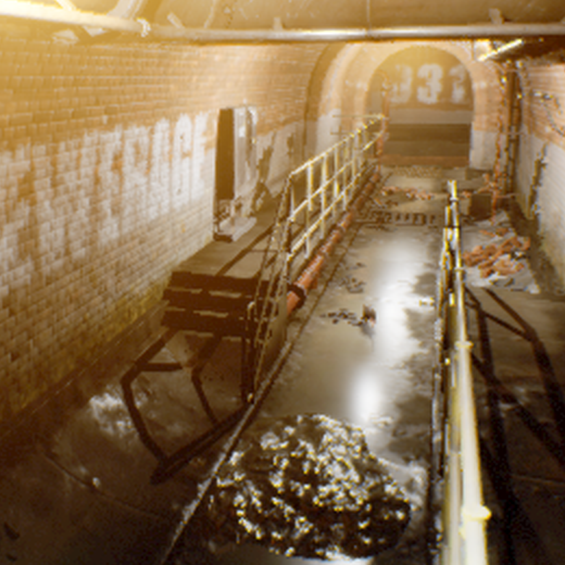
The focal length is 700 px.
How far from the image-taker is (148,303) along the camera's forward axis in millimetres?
7980

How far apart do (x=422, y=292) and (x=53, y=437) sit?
23.8ft

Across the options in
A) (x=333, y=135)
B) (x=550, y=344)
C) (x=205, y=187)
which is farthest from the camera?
(x=333, y=135)

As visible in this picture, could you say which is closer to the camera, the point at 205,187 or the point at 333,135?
the point at 205,187

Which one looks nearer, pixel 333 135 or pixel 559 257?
pixel 559 257

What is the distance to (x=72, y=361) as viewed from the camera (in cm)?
629

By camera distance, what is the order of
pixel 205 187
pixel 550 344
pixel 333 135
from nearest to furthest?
1. pixel 550 344
2. pixel 205 187
3. pixel 333 135

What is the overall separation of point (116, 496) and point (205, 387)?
2.07 metres

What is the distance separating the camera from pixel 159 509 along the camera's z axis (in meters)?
5.41

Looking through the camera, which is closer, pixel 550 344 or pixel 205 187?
pixel 550 344

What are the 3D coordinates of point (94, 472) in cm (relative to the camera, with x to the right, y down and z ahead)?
(-154, 150, 558)

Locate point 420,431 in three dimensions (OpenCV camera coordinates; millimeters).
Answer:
(1244, 1384, 7192)

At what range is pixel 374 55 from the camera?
21397 millimetres

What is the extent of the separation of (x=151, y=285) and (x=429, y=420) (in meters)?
3.27

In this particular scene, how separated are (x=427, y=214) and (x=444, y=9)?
1473 centimetres

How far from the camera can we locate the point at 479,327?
7152 millimetres

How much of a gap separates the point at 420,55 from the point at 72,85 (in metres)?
32.6

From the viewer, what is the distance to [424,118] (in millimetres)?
36149

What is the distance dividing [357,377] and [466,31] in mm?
5691

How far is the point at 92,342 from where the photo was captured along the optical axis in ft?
21.8

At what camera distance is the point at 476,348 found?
260 inches

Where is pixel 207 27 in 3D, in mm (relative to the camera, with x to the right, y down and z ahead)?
(-355, -1182, 3085)

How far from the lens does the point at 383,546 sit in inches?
215
